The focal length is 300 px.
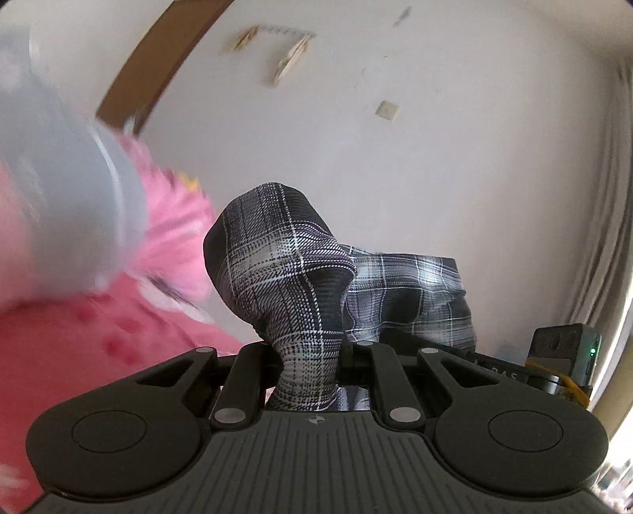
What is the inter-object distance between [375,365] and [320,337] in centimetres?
1.9

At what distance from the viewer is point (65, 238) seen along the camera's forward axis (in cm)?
25.8

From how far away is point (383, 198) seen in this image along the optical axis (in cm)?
117.3

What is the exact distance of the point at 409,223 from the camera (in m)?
1.149

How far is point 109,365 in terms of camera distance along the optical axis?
1.006ft

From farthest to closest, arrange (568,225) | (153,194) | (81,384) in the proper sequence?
1. (568,225)
2. (153,194)
3. (81,384)

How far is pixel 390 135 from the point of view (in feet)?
3.844

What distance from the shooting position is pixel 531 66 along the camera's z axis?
1.054 meters

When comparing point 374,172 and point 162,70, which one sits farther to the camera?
point 162,70

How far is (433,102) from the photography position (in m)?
1.143

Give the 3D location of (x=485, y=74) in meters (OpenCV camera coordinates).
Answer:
(0.841, -0.948, 1.099)

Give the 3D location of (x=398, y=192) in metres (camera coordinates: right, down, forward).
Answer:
(0.323, -0.282, 1.161)

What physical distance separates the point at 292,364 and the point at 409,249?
112.7 centimetres

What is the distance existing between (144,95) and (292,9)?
1058mm

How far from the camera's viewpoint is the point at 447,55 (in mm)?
1137

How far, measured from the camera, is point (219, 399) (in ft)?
0.207

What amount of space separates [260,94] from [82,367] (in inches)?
55.30

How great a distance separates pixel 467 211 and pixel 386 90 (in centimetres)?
66.3

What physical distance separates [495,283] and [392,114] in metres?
0.849

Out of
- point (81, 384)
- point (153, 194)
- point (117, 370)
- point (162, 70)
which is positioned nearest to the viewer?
point (81, 384)

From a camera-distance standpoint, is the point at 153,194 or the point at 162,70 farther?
the point at 162,70

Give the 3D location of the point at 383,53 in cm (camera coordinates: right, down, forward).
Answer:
(32.4, -103.9, 119.2)

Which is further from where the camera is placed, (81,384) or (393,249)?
(393,249)
